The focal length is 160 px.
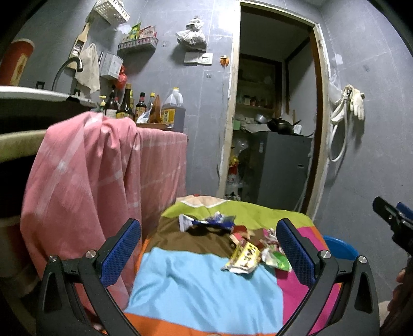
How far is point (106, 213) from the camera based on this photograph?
7.85 inches

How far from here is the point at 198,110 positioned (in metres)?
0.857

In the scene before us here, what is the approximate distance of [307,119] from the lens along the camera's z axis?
134.4cm

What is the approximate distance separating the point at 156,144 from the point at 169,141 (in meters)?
0.118

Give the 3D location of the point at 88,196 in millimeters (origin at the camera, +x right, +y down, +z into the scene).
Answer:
(-123, 22, 128)

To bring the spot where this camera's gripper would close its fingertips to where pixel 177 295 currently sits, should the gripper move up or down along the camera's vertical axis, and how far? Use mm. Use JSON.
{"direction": "down", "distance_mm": 152}

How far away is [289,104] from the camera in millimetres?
1730

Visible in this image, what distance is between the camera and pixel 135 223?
0.101 m

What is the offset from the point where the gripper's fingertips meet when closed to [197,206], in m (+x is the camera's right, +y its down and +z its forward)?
(-0.031, 0.064, 0.353)

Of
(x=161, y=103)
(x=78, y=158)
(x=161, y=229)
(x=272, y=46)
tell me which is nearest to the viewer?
(x=78, y=158)

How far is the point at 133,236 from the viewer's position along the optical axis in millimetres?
95

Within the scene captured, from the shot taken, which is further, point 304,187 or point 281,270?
point 304,187

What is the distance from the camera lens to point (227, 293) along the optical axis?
0.197 meters

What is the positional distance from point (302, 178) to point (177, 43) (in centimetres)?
149.8

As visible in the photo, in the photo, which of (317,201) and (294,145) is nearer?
(317,201)

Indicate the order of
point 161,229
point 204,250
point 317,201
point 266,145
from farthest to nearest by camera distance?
point 266,145, point 317,201, point 161,229, point 204,250

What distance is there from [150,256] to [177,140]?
45.1 cm

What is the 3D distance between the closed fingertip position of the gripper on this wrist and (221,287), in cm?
17.2

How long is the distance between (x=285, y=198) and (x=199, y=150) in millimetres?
943

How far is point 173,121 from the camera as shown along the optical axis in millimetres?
714

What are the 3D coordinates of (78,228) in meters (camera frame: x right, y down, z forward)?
(-0.129, 0.055, 0.113)

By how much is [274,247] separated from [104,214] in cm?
32.4

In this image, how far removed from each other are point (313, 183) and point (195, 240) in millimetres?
1031

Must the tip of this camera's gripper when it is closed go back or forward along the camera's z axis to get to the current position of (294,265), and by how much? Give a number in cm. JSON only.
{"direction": "back", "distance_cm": 6.0}

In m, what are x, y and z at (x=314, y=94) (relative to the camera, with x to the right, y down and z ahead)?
(1.057, -0.790, 1.154)

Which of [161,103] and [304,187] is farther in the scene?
[304,187]

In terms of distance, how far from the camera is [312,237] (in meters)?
0.351
